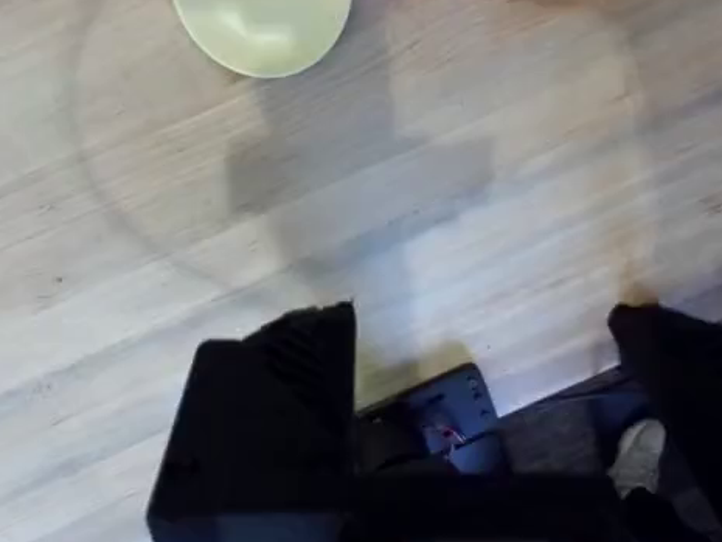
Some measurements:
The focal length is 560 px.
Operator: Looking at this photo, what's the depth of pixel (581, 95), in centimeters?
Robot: Somewhere near 43.2 centimeters.
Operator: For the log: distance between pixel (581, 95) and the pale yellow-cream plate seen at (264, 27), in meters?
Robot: About 0.240 meters apart.
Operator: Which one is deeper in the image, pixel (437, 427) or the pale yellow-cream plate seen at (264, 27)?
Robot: Pixel (437, 427) lies farther out.
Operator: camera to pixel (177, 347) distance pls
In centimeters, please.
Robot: It's roughly 45.2 centimeters from the lens.
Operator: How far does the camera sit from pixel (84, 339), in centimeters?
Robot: 43.7 centimeters, roughly.
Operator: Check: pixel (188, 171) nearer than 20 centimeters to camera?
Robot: No
